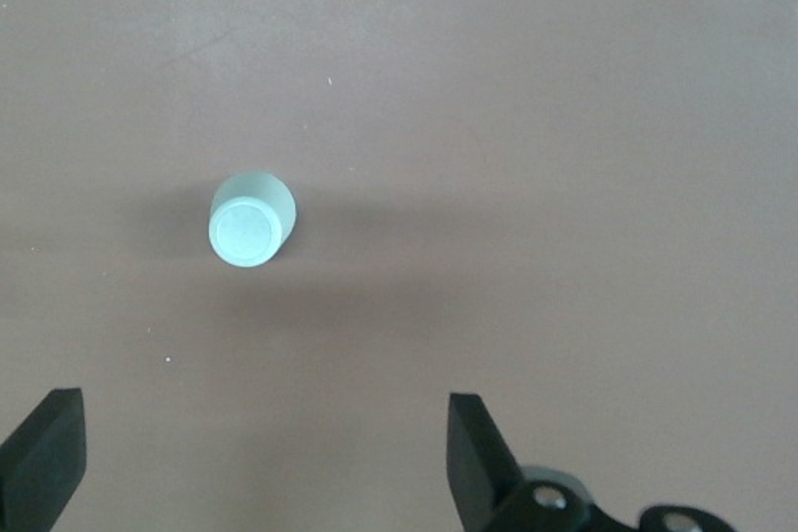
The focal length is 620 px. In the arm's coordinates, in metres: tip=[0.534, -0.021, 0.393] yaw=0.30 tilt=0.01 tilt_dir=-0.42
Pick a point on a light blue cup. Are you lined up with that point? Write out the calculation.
Light blue cup: at (254, 205)
Where the gripper would land: (293, 195)
Offset right in the image ≈ -0.029 m
Offset up in the image ≈ 0.005 m
Image right, in the arm's axes = (cos(yaw), sin(yaw)) = (cos(0.30), sin(0.30)) = (0.955, 0.296)
Image up, in the arm's axes = (-sin(yaw), cos(yaw)) = (-0.296, 0.955)
Move = offset right × image right + offset up × image up = -0.029 × (0.955, 0.296) + 0.005 × (-0.296, 0.955) = (-0.029, -0.004) m
Target = tip + move = (0.534, -0.021) + (-0.029, -0.004) = (0.505, -0.025) m
Length of the move = √((-0.029)² + (-0.004)²) = 0.029 m
Lined up (within 0.02 m)? 0.029 ≥ 0.02, so no
